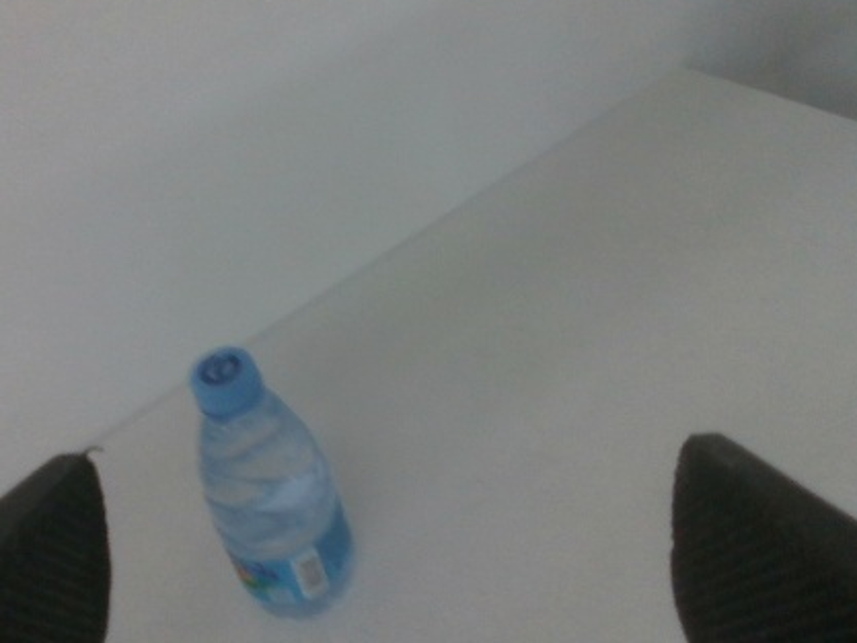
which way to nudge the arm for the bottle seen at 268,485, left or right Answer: Left!
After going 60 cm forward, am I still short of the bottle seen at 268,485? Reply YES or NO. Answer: NO
